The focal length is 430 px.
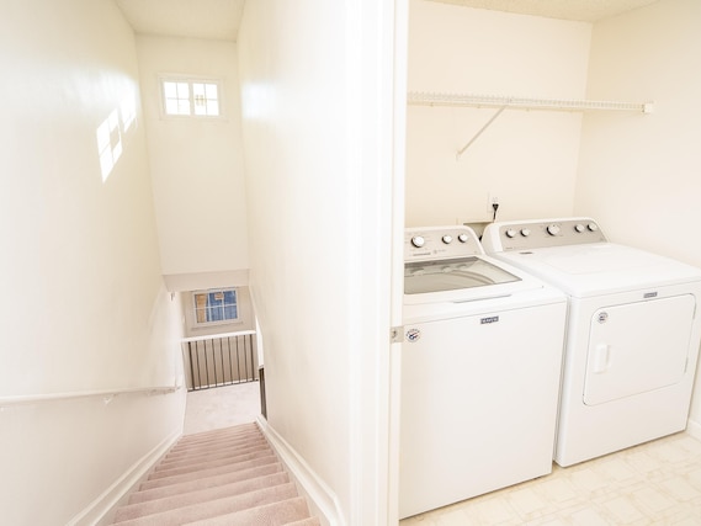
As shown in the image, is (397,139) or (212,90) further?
(212,90)

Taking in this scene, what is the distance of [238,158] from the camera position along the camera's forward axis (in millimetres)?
4712

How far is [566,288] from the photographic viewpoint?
6.15 ft

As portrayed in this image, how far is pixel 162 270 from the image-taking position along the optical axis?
4717 millimetres

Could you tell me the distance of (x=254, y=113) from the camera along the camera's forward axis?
3.42 metres

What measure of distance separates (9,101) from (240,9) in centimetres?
249

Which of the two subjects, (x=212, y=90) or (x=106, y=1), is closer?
(x=106, y=1)

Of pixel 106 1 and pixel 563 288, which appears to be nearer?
pixel 563 288

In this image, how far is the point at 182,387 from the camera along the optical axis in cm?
615

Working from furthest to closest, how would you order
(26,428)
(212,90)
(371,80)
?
1. (212,90)
2. (26,428)
3. (371,80)

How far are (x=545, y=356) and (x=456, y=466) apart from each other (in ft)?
1.97

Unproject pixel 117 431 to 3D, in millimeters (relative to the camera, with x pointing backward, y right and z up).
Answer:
(-2489, -1355, -982)

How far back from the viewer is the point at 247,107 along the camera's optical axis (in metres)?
3.93

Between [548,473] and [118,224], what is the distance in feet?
9.77

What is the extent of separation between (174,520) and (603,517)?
6.20ft

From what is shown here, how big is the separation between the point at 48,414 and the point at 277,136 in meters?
1.68

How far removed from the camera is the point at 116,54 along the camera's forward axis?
3241 millimetres

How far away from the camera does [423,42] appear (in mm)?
2390

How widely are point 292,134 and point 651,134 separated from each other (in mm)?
1972

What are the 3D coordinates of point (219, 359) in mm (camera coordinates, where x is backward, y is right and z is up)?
(-7751, -2373, -1746)

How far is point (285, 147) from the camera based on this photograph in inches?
87.0

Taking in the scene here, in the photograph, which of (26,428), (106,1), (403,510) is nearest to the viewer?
(26,428)

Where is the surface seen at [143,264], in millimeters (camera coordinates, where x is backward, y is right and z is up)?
(-3761, -1821, -11)
